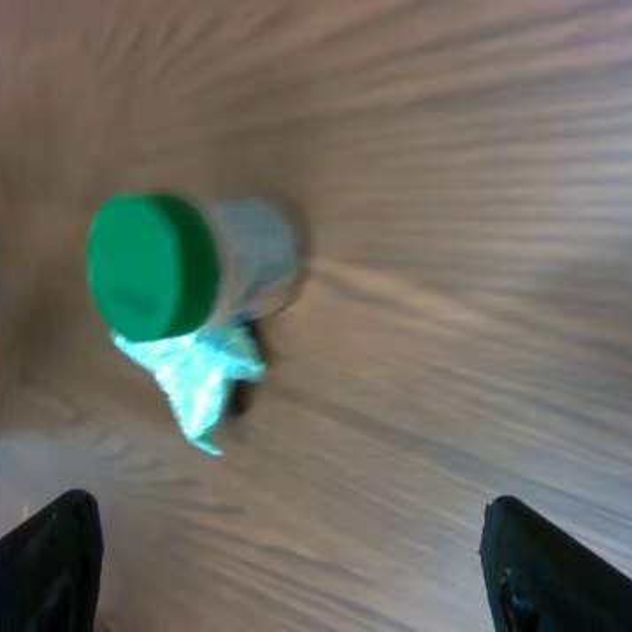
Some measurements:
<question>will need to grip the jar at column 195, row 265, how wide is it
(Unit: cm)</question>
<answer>5.4 cm</answer>
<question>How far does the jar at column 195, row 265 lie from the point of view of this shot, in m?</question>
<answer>0.233 m</answer>
